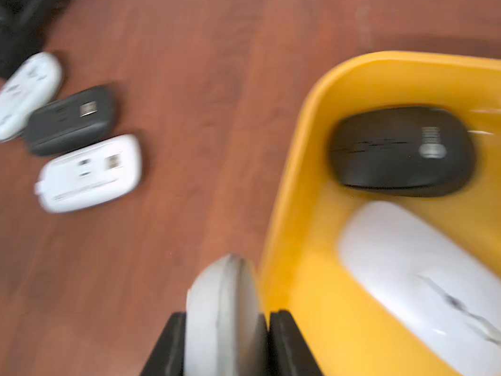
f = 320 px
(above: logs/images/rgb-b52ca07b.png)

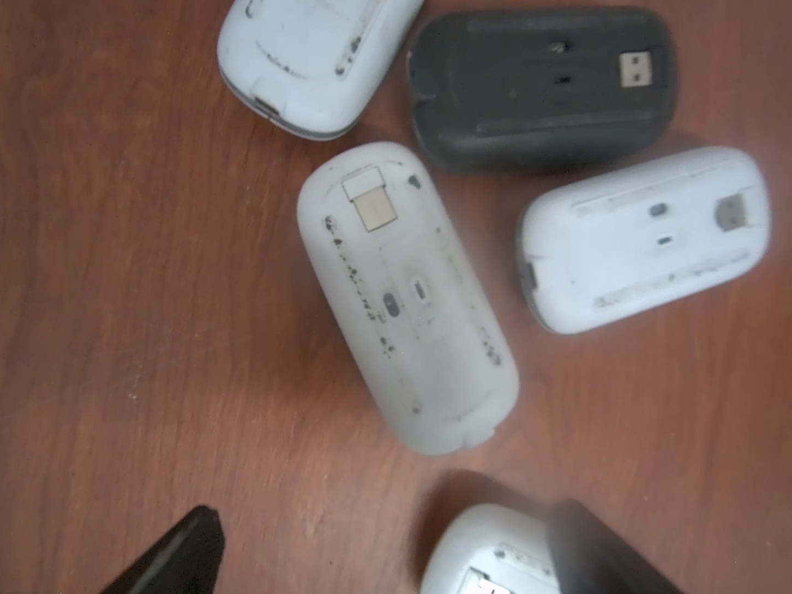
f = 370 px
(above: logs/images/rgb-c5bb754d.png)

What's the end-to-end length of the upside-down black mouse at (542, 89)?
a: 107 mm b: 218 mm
a
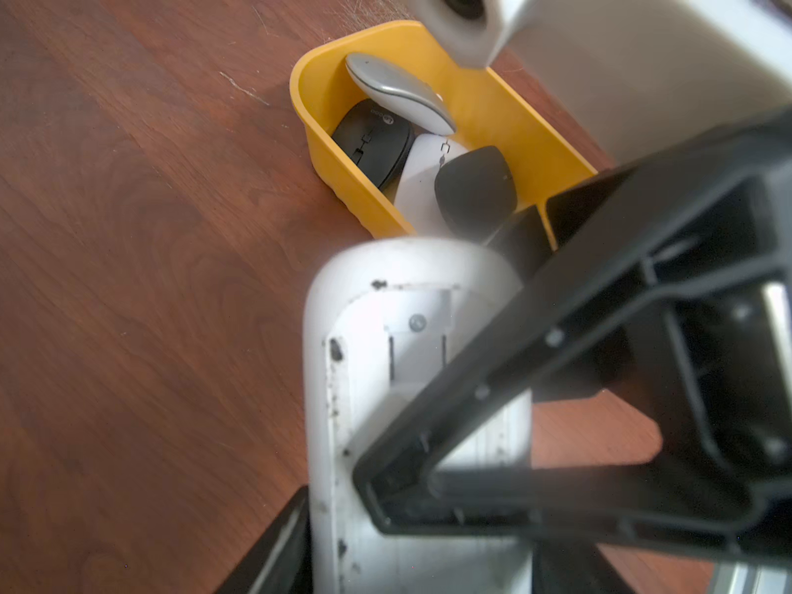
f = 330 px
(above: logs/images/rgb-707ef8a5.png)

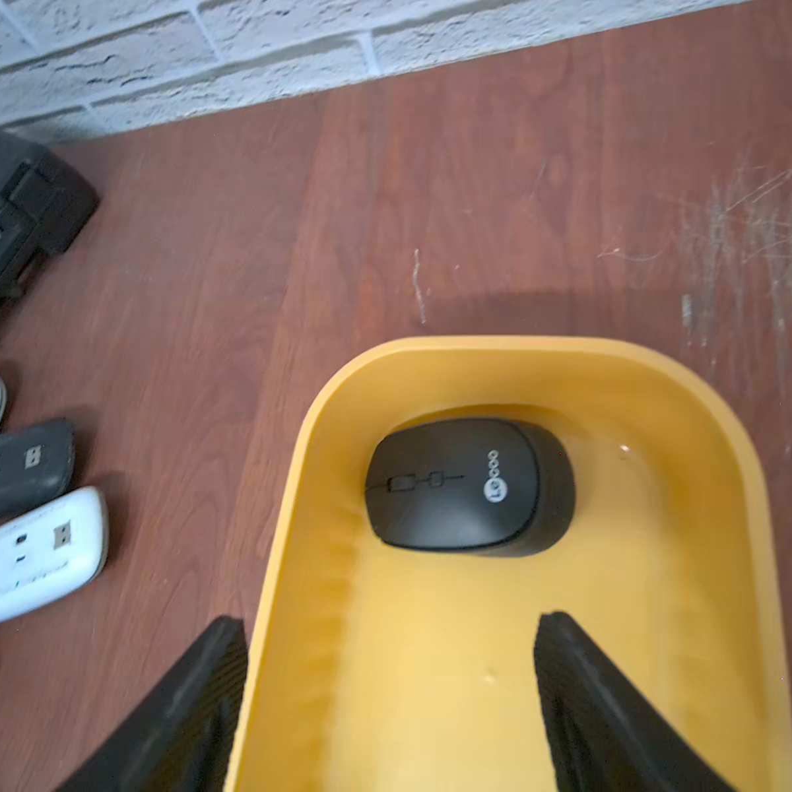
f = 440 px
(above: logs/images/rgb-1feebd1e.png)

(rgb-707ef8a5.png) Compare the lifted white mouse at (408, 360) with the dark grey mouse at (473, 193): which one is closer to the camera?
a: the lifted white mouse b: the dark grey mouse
a
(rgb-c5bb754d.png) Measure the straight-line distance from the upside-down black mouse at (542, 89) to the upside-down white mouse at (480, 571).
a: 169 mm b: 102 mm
a
